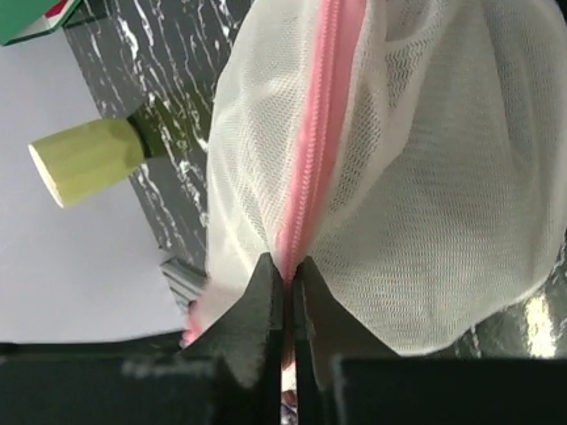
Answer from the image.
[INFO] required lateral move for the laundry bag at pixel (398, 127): Right.
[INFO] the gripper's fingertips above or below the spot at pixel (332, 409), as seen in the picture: Above.
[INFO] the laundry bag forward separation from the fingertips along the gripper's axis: 2.1 centimeters.
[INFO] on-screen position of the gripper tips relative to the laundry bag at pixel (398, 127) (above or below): Below.
